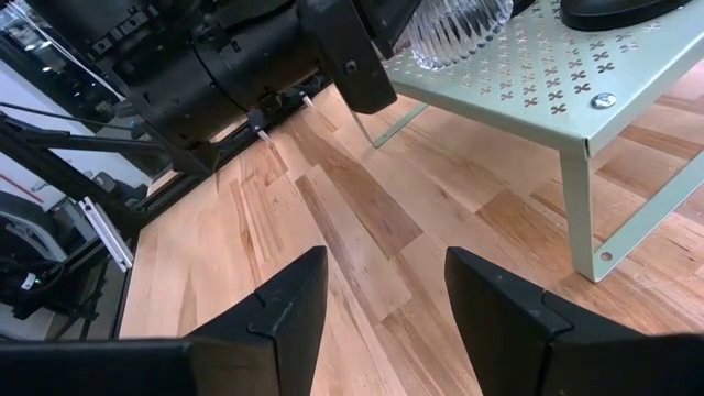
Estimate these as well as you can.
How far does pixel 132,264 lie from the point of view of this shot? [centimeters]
63.7 cm.
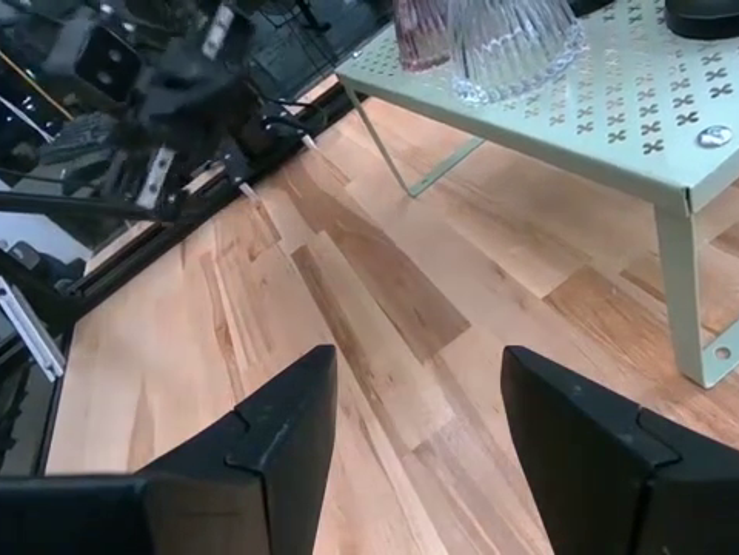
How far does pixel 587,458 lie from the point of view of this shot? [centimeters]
7.0 cm.
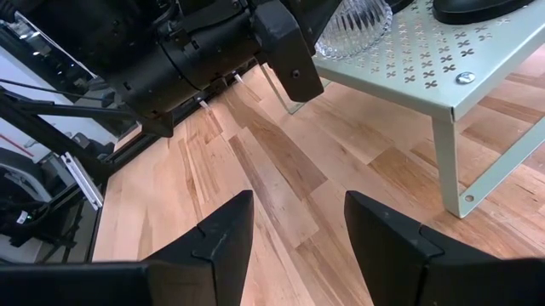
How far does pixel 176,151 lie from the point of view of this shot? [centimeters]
62.5 cm.
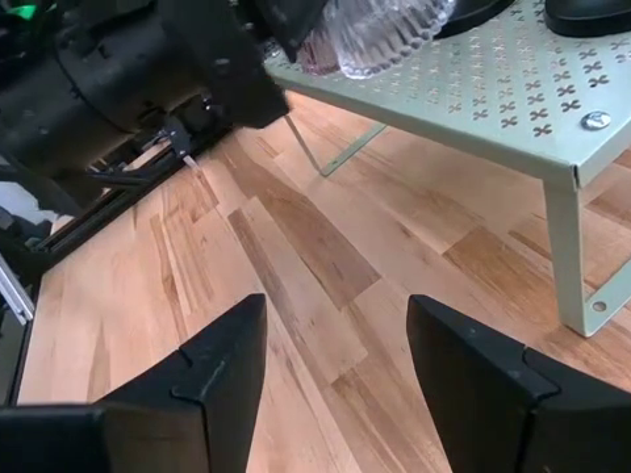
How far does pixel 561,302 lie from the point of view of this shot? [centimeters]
24.5 cm.
